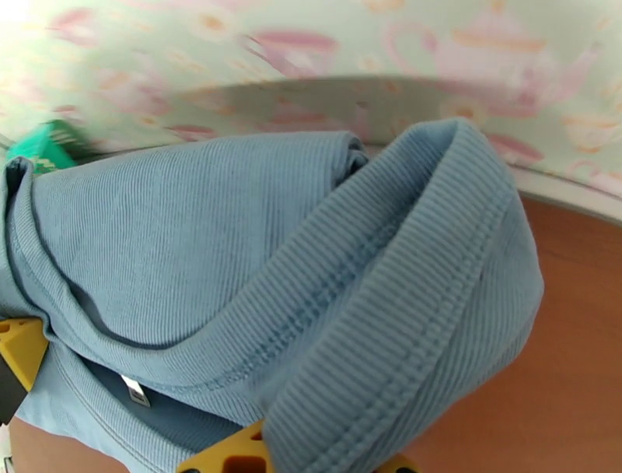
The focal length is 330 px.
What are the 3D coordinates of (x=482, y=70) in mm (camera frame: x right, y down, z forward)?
(112, -117, 153)

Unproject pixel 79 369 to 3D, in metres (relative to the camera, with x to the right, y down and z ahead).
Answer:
(-0.107, 0.053, 0.120)

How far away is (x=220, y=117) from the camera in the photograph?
28.2 cm

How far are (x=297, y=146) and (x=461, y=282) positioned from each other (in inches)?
2.10

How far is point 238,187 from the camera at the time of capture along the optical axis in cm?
8.9

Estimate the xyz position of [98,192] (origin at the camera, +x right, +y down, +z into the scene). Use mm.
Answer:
(-77, -25, 102)

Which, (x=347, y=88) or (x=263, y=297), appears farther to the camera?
(x=347, y=88)

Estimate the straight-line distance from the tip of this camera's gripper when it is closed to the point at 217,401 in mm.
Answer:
30

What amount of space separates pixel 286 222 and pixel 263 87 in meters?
0.195

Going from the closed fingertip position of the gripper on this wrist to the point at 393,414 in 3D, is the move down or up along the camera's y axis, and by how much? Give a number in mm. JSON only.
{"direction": "up", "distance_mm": 18}

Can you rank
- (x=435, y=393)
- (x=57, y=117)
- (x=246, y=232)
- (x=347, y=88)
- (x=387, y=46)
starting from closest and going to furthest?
(x=435, y=393) → (x=246, y=232) → (x=387, y=46) → (x=347, y=88) → (x=57, y=117)

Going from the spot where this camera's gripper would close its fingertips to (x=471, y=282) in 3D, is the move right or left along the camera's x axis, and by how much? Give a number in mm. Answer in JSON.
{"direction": "right", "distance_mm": 33}

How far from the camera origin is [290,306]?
0.080 metres

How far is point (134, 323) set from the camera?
100 mm

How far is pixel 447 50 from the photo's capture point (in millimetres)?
150

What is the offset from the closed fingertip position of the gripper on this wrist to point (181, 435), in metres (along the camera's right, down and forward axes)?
(-0.048, 0.017, 0.013)

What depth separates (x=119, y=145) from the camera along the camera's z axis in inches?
14.75

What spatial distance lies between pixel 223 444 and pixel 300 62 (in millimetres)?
221

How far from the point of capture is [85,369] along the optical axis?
0.119 metres

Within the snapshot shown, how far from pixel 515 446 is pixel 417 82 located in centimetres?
26.9

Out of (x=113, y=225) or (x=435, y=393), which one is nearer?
(x=435, y=393)

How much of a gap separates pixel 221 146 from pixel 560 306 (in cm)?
24.4

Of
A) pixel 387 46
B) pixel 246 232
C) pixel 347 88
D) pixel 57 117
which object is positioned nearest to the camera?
pixel 246 232

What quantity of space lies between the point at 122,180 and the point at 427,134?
97 millimetres

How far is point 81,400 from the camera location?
12.1 centimetres

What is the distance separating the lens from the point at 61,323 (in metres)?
0.121

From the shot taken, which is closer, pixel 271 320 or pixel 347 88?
pixel 271 320
